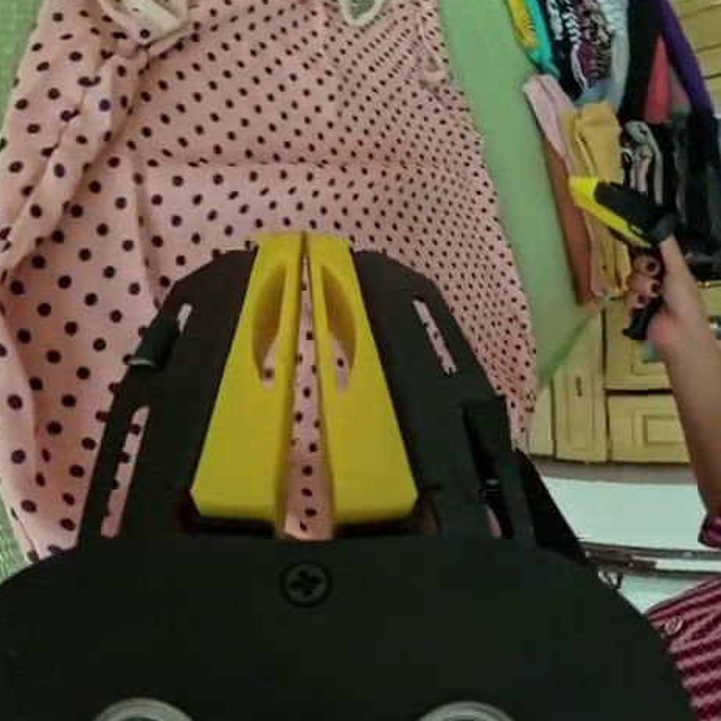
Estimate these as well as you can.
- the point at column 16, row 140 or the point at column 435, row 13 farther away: the point at column 435, row 13
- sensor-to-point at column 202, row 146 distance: 27 centimeters
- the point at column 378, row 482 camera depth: 7 centimeters
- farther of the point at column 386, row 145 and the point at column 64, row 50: the point at column 386, row 145
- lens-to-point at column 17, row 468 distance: 18 centimeters
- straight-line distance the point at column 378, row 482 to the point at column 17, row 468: 21 centimeters
